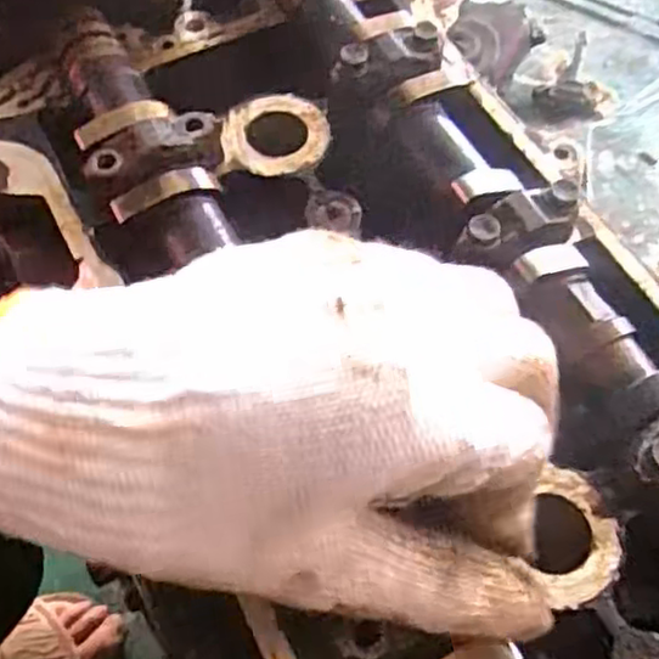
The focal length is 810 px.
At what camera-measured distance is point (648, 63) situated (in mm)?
1217

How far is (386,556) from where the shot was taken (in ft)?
0.59

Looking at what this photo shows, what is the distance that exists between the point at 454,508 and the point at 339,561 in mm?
30

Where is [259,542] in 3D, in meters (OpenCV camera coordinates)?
(-0.014, 0.044, 0.168)

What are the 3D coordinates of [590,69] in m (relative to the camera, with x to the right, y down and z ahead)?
(0.392, -0.390, 1.193)

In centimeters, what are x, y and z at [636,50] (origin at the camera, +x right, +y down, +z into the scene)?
(47.8, -43.5, 123.5)

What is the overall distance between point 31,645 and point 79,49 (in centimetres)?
52.2

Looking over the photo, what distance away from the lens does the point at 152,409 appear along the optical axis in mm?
163

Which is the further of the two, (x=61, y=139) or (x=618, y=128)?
(x=618, y=128)

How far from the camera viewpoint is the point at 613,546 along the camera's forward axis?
0.778 ft

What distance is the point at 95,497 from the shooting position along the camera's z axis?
162 millimetres

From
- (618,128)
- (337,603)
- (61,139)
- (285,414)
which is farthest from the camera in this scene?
(618,128)

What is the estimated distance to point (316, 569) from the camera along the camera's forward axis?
17.4 cm

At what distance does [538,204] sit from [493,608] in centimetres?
14.1

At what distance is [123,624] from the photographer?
72.2 centimetres

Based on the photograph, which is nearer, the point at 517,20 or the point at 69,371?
the point at 69,371

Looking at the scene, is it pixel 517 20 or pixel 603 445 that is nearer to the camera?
pixel 603 445

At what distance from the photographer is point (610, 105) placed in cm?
115.0

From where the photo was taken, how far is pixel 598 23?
4.137 ft

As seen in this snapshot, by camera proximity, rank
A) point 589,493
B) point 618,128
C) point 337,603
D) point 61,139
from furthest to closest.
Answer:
1. point 618,128
2. point 61,139
3. point 589,493
4. point 337,603

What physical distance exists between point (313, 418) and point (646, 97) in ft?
3.85

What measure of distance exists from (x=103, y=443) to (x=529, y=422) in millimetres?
92

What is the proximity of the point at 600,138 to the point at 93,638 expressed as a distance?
0.89 metres
